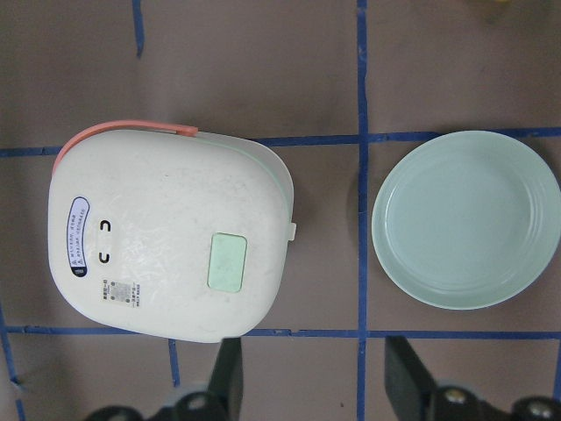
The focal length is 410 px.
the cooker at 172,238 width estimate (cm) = 19
